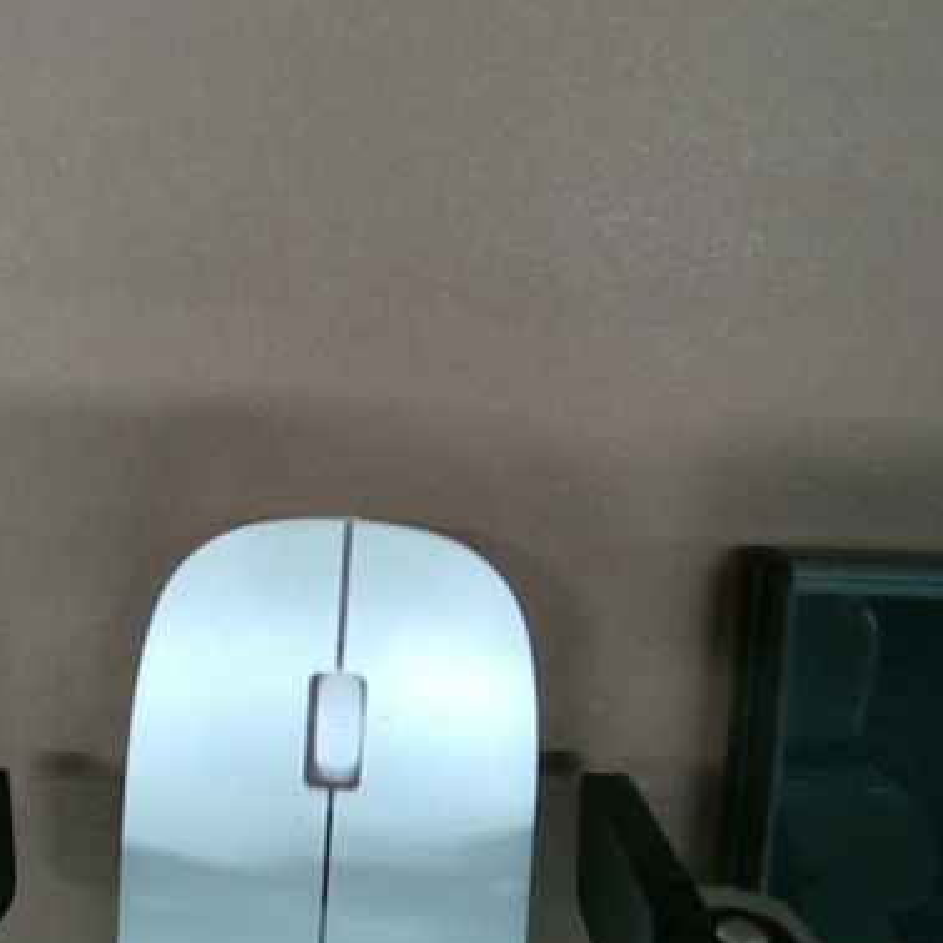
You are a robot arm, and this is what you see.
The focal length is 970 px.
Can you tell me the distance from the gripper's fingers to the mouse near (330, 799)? 43mm
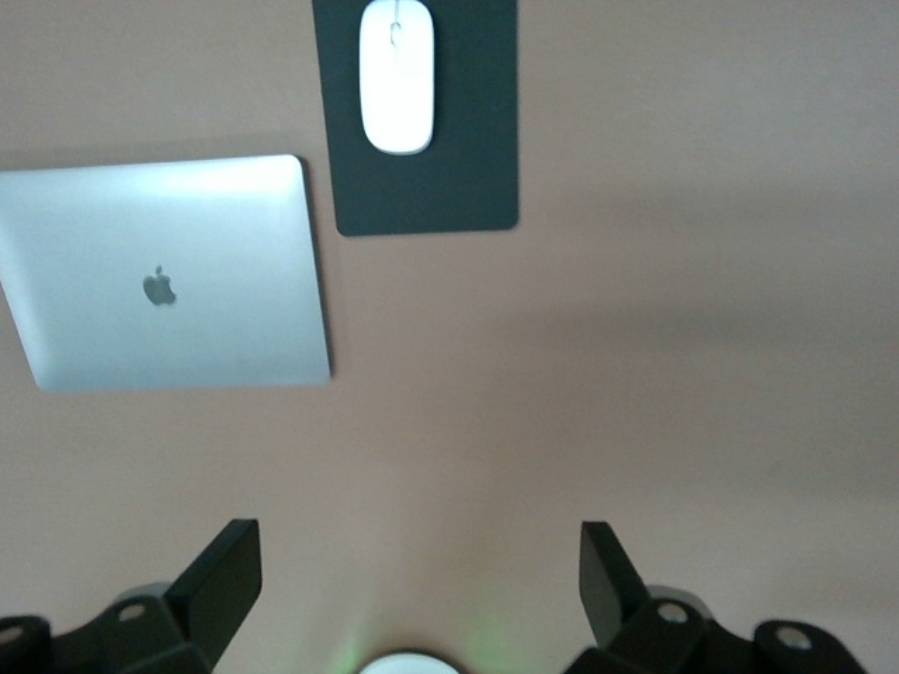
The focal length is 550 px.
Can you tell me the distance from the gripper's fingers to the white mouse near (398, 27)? 401mm
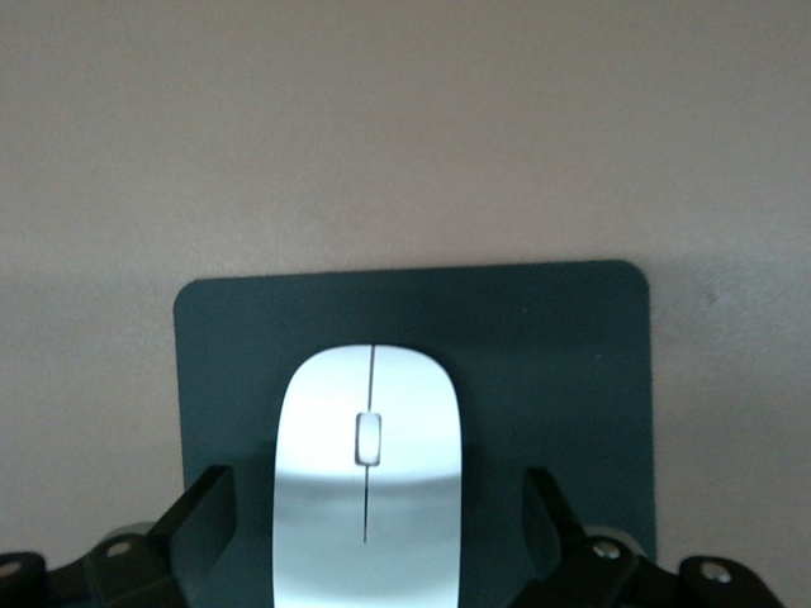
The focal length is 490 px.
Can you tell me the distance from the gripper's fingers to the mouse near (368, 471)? 18mm
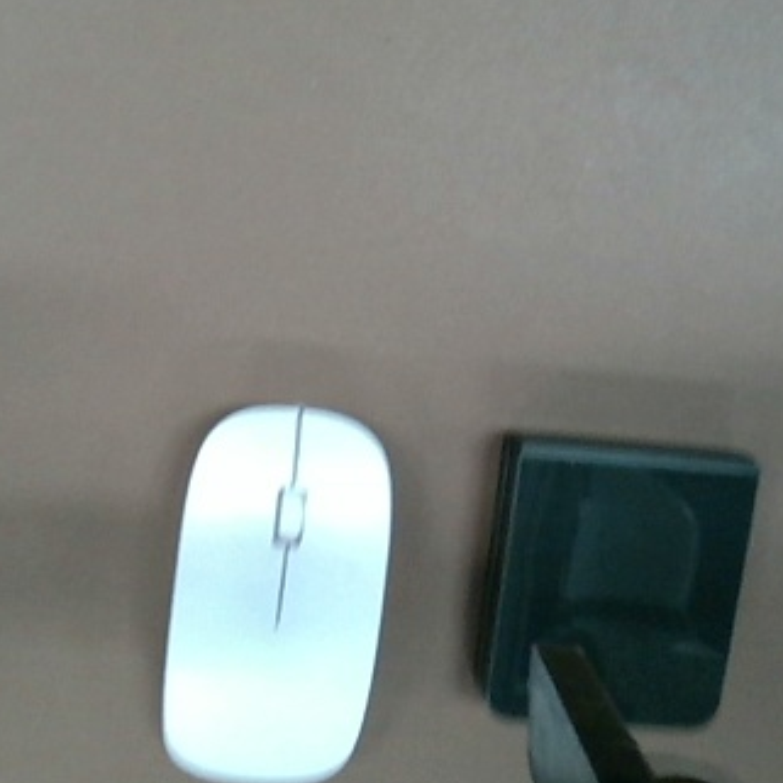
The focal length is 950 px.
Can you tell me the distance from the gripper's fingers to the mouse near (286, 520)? 87mm
